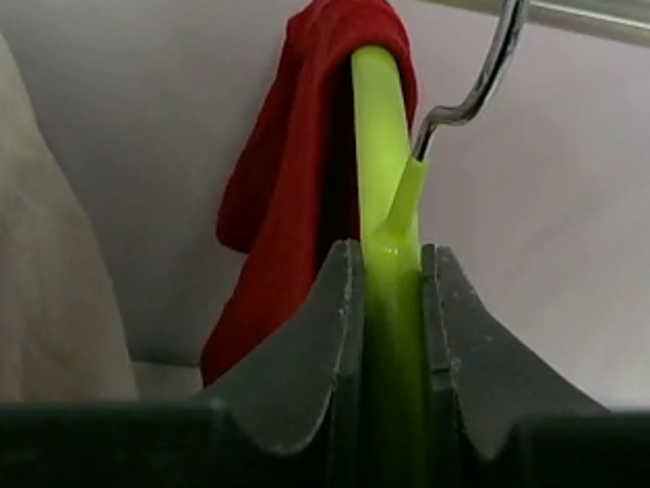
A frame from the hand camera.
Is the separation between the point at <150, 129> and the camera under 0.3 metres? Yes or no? No
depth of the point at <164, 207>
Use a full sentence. The camera sees the point at <164, 207> at a depth of 0.529 metres.
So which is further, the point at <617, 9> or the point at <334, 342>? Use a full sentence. Of the point at <617, 9> and the point at <334, 342>, the one farther from the camera is the point at <617, 9>.
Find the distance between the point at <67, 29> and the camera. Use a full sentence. In this image, the depth of the point at <67, 29> is roughly 0.420 metres.
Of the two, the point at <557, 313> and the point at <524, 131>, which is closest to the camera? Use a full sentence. Comparing how far the point at <557, 313> and the point at <524, 131> are from the camera, the nearer is the point at <524, 131>.
